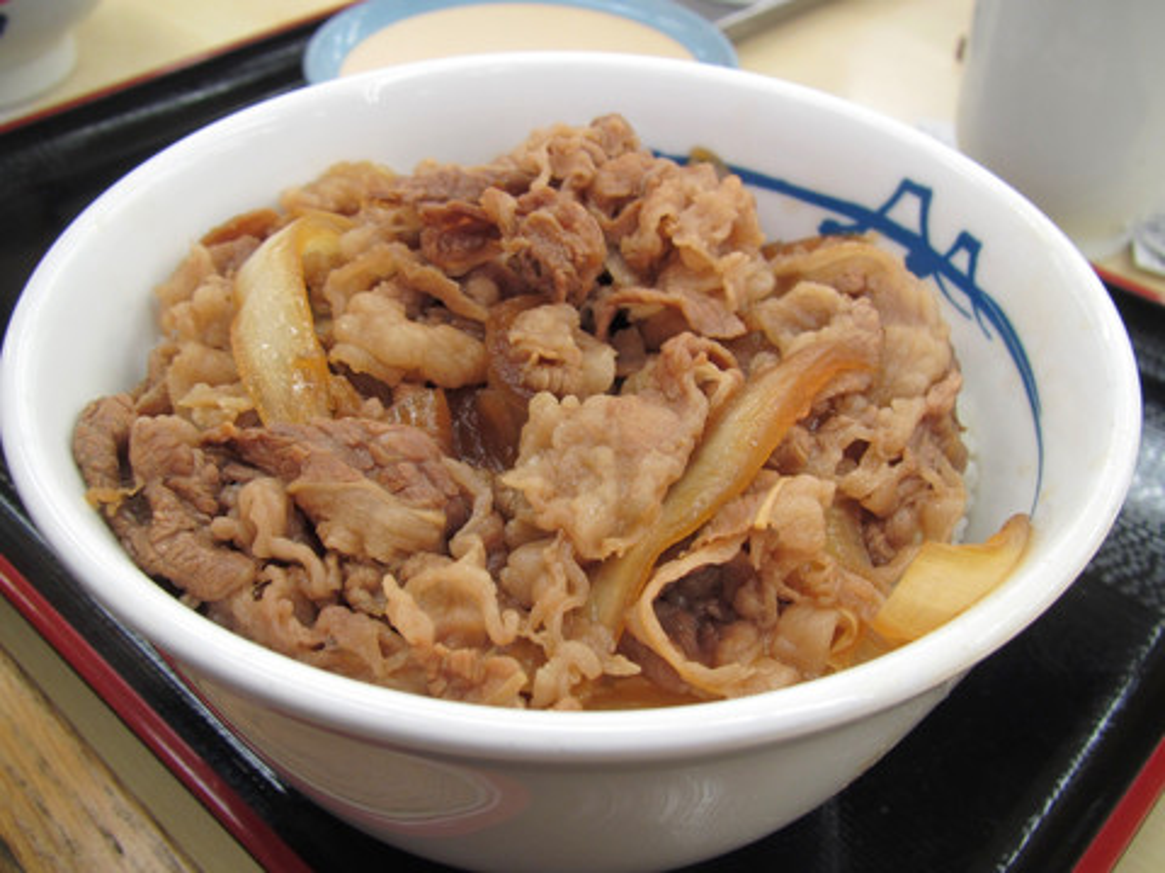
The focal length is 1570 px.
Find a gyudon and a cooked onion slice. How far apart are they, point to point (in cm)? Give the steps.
Gyudon: pixel (547, 437), depth: about 21.0 cm
Cooked onion slice: pixel (722, 466), depth: about 20.8 cm
Offset in the image plane: about 2.3 cm
Depth offset = 21.0 - 20.8 = 0.2 cm
Straight-line distance = sqrt(offset in the image plane^2 + depth offset^2) = sqrt(2.3^2 + 0.2^2) = 2.3 cm
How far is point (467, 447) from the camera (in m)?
0.226
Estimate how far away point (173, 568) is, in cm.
20.0
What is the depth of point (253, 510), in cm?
20.3
